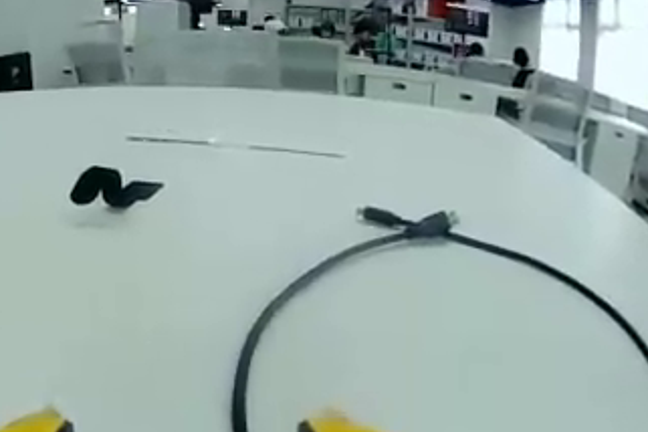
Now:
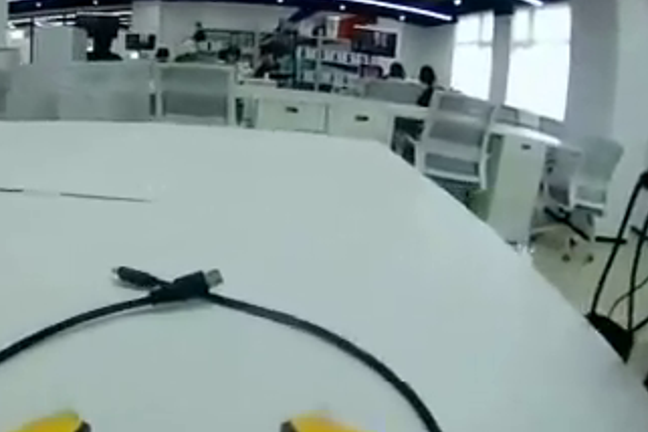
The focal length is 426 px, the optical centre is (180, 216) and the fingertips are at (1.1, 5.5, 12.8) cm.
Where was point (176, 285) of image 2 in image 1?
[425, 224]
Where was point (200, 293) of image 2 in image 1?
[442, 232]
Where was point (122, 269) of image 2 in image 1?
[367, 210]
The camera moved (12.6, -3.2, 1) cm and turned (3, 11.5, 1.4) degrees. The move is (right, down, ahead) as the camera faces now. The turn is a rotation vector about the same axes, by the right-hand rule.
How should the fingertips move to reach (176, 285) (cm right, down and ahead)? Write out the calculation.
Same point in image 1: (425, 224)
Lens distortion: too large to triangulate
Depth ~ 29.7 cm
Right of the camera = (x - centre x) * depth / focal length = (176 - 180) * 29.7 / 426 = -0.3 cm
Down from the camera = (y - centre y) * depth / focal length = (285 - 216) * 29.7 / 426 = 4.8 cm
From the fingertips = (right, down, depth) - fingertips = (-0.3, 4.8, 29.7) - (1.1, 5.5, 12.8) = (-1.4, -0.7, 16.9) cm
Between the fingers? no
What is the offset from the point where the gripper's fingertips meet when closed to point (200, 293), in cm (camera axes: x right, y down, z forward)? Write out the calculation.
Same point in image 1: (442, 232)
Lens distortion: too large to triangulate
Depth ~ 30.1 cm
Right of the camera = (x - centre x) * depth / focal length = (200 - 180) * 30.1 / 426 = 1.4 cm
Down from the camera = (y - centre y) * depth / focal length = (293 - 216) * 30.1 / 426 = 5.4 cm
From the fingertips = (right, down, depth) - fingertips = (1.4, 5.4, 30.1) - (1.1, 5.5, 12.8) = (0.3, -0.1, 17.3) cm
Between the fingers? no
